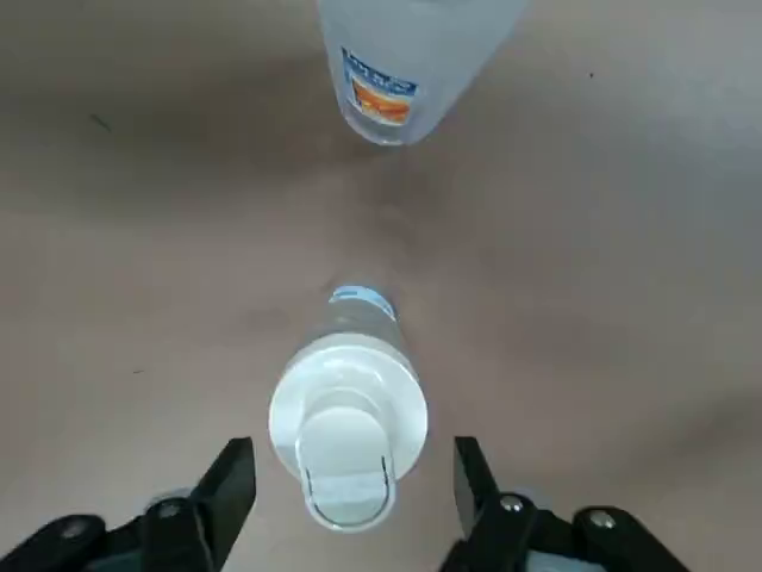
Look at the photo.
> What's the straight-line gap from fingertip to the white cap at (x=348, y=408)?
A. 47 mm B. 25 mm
B. 25 mm
